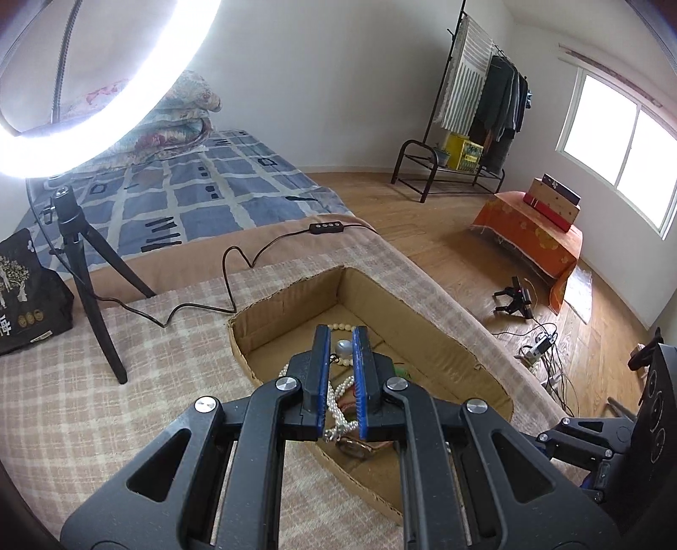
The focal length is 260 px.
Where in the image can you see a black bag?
(30,296)

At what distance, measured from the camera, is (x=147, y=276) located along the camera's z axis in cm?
30.2

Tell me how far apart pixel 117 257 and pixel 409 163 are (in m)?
2.182

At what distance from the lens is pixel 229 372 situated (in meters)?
0.239

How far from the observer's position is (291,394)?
7.5cm

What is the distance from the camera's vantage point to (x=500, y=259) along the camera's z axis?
4.282 feet

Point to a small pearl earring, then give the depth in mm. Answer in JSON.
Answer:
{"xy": [344, 348], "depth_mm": 275}

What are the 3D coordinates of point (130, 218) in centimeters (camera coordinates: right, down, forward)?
(-45.1, -10.4, 42.1)

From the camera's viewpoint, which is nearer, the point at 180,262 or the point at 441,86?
the point at 180,262

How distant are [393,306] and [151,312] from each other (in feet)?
0.985

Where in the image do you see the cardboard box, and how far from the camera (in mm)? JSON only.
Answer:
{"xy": [296, 305], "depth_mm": 287}

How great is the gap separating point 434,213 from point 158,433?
169.7cm

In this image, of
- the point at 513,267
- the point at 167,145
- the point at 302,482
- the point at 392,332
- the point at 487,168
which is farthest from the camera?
the point at 487,168

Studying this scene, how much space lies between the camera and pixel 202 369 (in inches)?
9.11

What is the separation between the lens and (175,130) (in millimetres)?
683

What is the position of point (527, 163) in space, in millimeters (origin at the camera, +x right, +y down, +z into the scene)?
(2059, -1130, 2140)

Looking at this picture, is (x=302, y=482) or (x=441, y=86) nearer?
(x=302, y=482)

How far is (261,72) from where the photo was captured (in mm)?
1062

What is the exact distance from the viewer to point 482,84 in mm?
1422

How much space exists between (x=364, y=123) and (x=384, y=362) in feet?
6.173
